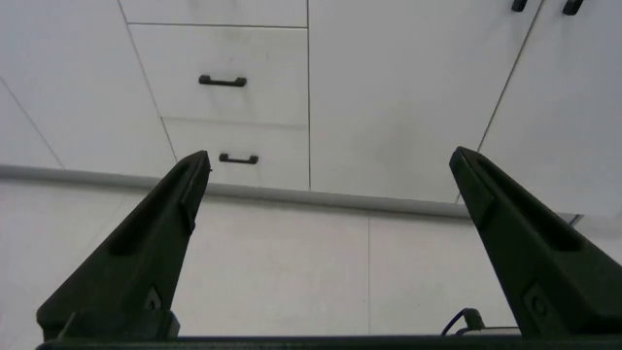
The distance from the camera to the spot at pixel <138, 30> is 0.638 m.
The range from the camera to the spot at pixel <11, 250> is 0.854 m.
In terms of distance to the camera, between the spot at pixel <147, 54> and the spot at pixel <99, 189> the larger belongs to the spot at pixel <99, 189>.
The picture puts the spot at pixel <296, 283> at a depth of 0.778 m.
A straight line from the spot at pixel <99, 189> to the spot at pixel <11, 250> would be 0.262 m long.
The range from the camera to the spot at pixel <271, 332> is 0.697 m.
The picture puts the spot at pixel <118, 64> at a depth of 0.693 m.
